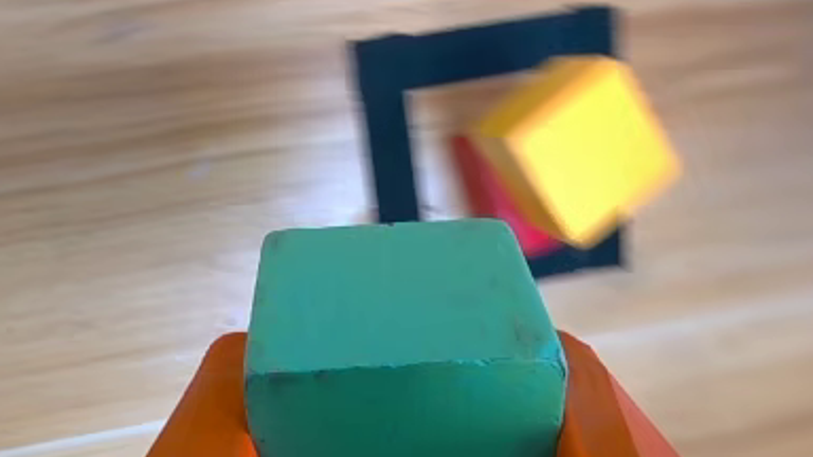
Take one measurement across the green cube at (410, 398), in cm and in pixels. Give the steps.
Actual span ≈ 4.3 cm
Opposite edges: (248, 408), (565, 390)
Span in pixels = √((565 − 248)² + (408 − 390)²) = 318 px
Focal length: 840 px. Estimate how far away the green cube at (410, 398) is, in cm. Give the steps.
Distance from the camera = focal length × actual span ÷ span in pixels = 840 × 4.3 ÷ 318 = 11.4 cm
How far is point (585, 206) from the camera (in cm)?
24.2
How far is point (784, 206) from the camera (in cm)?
34.1
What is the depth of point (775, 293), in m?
0.352
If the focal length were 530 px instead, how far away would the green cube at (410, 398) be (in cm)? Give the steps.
Distance from the camera = focal length × actual span ÷ span in pixels = 530 × 4.3 ÷ 318 = 7.2 cm
